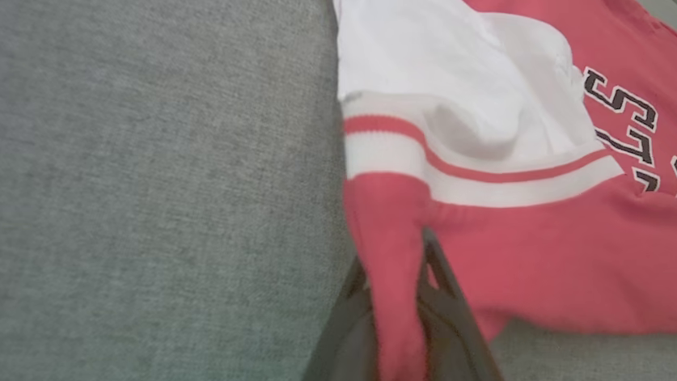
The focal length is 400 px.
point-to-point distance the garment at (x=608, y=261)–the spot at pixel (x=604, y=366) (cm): 4.6
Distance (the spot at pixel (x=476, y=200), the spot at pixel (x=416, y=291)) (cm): 6.0
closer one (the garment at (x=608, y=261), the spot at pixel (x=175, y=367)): spot at pixel (x=175, y=367)
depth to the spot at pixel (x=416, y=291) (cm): 7.9
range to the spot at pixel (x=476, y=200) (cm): 12.8
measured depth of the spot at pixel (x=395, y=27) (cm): 14.7
